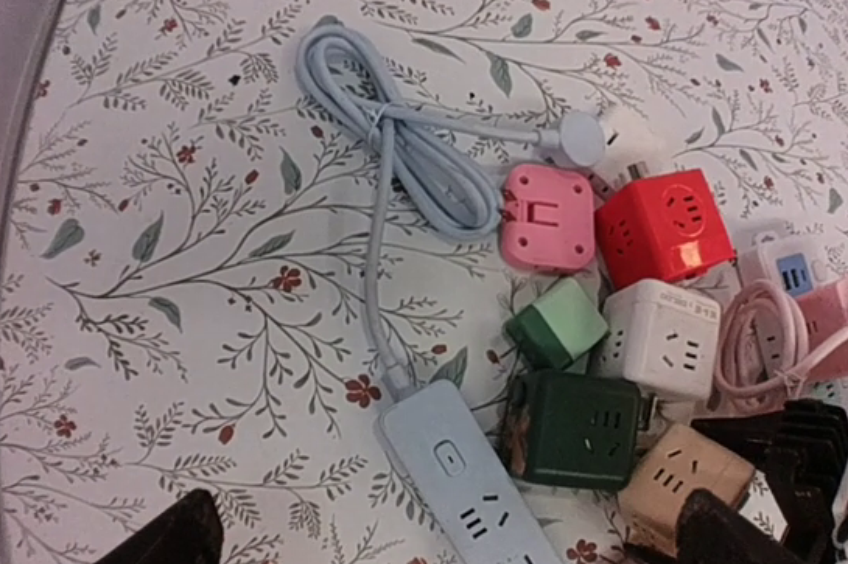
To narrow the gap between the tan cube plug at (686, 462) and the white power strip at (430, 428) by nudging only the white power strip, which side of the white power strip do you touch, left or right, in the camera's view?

left

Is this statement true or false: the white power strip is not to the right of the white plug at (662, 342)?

true

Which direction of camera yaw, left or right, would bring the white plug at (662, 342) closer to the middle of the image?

right

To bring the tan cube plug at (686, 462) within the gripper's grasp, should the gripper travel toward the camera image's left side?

no

